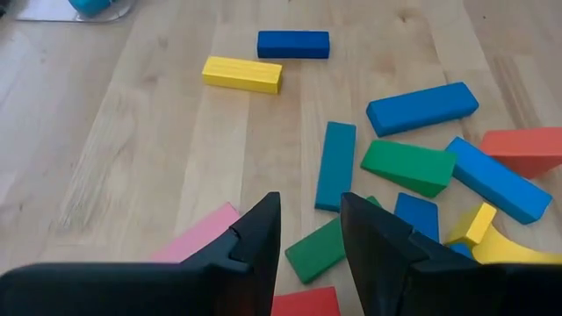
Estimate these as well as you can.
The maximum extent of the yellow block seen at 239,74 is roughly 2.9 inches.
